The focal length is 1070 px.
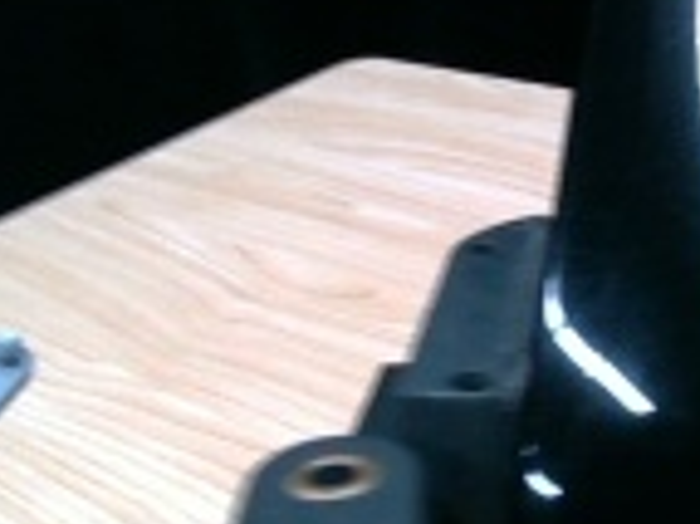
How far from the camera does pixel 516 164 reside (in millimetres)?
572

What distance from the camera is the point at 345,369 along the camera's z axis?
17.21 inches

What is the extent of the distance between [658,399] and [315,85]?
26.80 inches

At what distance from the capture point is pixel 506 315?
8.6 centimetres

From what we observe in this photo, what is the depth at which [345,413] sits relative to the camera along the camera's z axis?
1.348 feet

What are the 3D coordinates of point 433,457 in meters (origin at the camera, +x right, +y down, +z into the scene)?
(0.006, 0.014, 0.076)

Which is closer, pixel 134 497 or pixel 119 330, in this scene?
pixel 134 497

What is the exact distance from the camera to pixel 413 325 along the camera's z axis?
45.4 cm

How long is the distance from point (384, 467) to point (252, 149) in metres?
0.60

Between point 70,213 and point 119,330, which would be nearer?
point 119,330

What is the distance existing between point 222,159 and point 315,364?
0.804 ft

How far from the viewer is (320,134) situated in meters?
0.66

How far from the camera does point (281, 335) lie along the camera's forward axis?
47.0cm

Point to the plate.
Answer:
(653,183)

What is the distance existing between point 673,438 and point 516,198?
470 mm

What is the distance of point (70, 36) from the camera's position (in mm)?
1279

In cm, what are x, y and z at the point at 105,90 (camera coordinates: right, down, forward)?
(-26.5, -19.5, 131.7)
